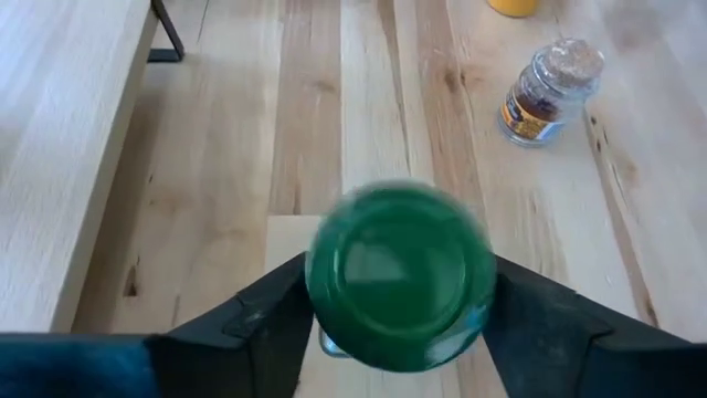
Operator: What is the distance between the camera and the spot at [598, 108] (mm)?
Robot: about 257 mm
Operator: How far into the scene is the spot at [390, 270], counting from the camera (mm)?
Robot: about 79 mm
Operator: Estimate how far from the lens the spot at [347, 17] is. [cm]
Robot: about 28.2 cm
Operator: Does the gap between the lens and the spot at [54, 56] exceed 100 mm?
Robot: yes
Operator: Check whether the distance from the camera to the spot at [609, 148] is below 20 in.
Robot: yes
